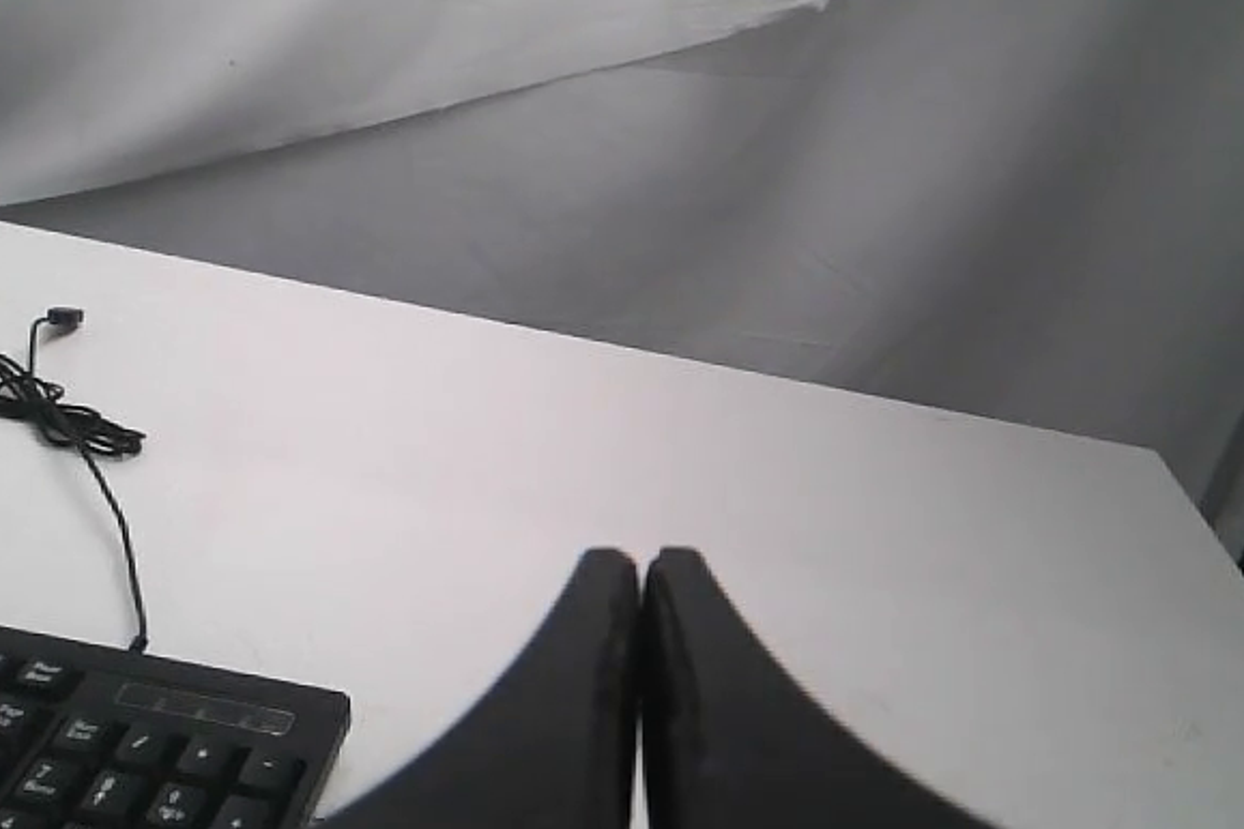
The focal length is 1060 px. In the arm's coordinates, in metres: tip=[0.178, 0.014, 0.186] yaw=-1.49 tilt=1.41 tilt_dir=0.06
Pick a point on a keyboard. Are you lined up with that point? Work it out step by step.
Keyboard: pixel (112, 780)
Spot straight below the gripper: below the picture
Offset right in the picture ~ -0.117 m
Offset up in the picture ~ 0.126 m
Picture right, in the arm's axes = (cos(yaw), sin(yaw)) = (cos(-1.49), sin(-1.49)) = (0.081, -0.997)
Picture up, in the arm's axes = (-sin(yaw), cos(yaw)) = (0.997, 0.081)
Move = offset right * picture right + offset up * picture up = -0.117 * (0.081, -0.997) + 0.126 * (0.997, 0.081) = (0.116, 0.127) m
Target = tip + move = (0.178, 0.014) + (0.116, 0.127) = (0.294, 0.141) m
Distance to move = sqrt(0.116**2 + 0.127**2) = 0.172 m
Lined up (within 0.02 m)? 0.172 >= 0.02, so no
